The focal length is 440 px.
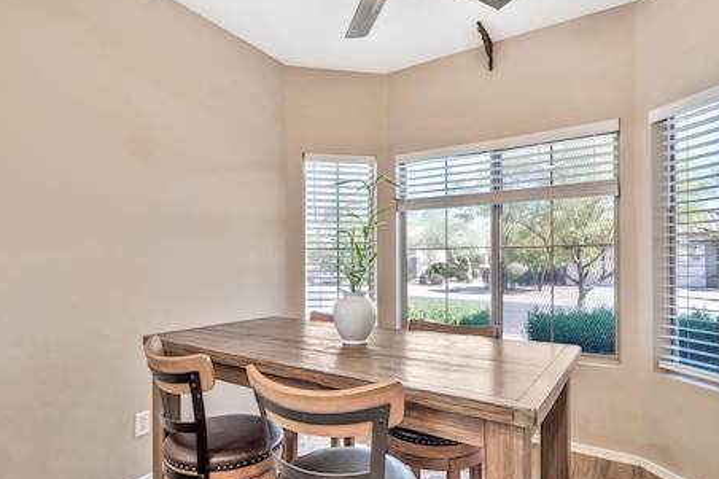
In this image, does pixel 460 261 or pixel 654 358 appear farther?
pixel 460 261

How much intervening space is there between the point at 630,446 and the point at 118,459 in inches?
119

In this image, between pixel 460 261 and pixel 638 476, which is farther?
pixel 460 261

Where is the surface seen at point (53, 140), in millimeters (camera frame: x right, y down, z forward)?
(-1476, -469, 2111)

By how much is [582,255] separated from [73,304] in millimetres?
3038

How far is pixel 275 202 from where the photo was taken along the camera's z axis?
11.3 feet

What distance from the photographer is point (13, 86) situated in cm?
198

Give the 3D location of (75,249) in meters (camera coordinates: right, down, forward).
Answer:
(-1.42, 0.05, 2.16)

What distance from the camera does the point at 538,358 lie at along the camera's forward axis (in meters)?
1.49

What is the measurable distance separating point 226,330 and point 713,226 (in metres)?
2.63

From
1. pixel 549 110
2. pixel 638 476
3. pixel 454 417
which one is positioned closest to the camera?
pixel 454 417

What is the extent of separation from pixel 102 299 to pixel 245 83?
184 centimetres

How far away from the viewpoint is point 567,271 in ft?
9.86

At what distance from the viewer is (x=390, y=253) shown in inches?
142

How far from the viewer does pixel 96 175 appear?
2282mm

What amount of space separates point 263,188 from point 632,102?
8.30 feet

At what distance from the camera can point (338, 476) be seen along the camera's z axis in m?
1.05

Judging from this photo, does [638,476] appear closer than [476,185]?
Yes

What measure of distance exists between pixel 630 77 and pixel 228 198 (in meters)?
2.71

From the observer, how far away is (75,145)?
220 cm

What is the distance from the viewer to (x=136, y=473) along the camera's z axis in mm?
2325

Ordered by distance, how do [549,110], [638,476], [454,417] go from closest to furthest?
1. [454,417]
2. [638,476]
3. [549,110]

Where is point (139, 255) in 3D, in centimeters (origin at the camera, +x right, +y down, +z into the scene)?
(-125, 10, 246)
